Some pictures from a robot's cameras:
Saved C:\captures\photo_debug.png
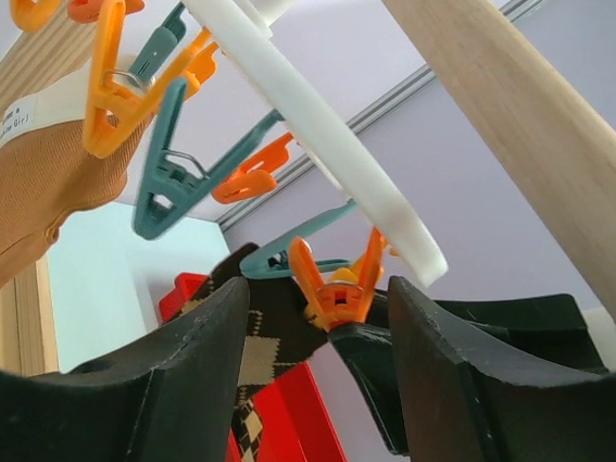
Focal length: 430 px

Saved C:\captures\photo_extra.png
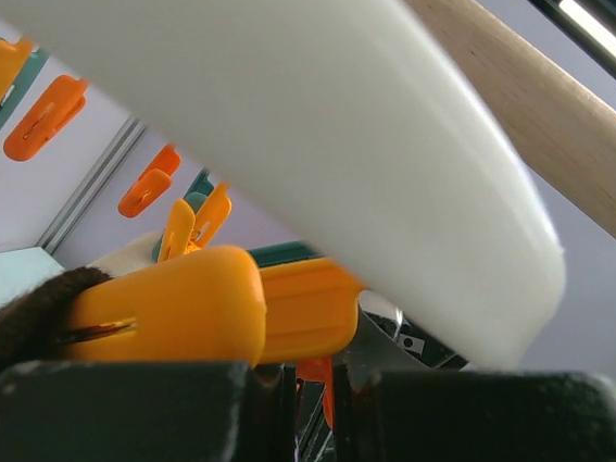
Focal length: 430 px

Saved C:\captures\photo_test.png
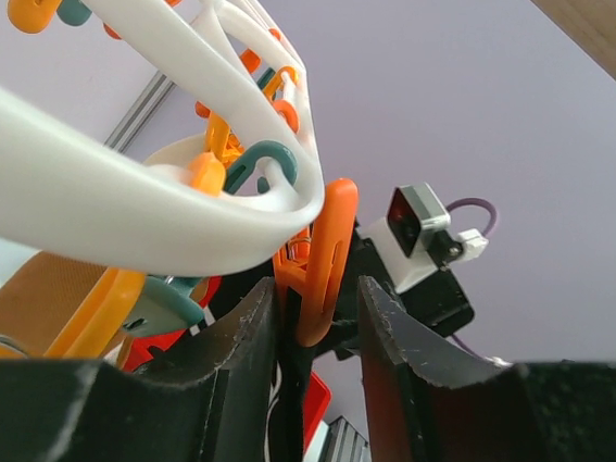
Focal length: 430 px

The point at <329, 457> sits 0.787 metres from the camera.
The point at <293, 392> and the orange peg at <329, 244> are 0.053 metres apart.
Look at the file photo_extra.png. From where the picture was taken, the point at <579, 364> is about 0.723 metres away.
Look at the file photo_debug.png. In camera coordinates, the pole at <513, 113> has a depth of 0.116 metres.
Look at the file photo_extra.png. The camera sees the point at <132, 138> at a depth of 0.813 metres.
